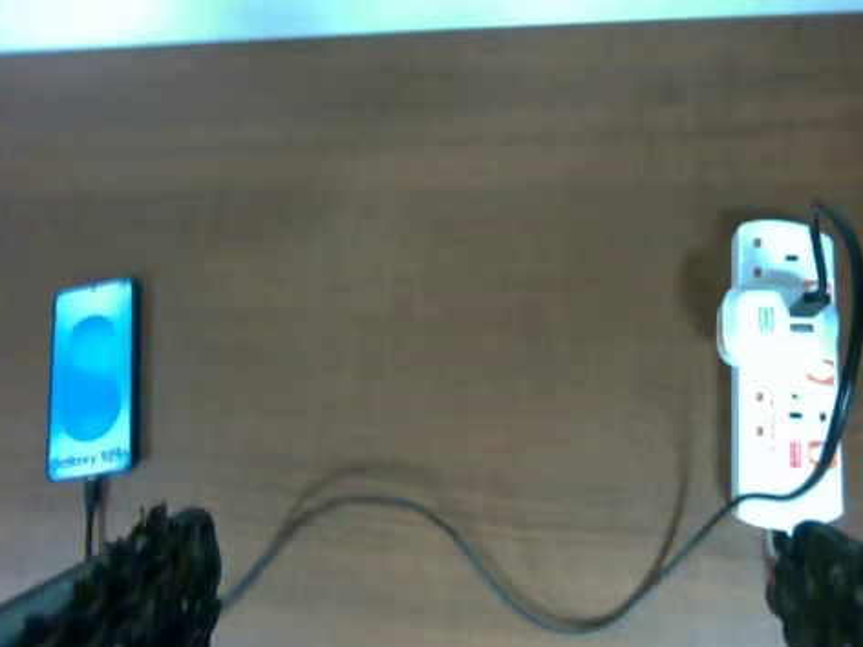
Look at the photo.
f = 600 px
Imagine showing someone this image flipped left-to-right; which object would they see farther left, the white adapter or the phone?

The white adapter.

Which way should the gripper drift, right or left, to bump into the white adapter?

Right.

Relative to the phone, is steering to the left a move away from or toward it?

Toward.

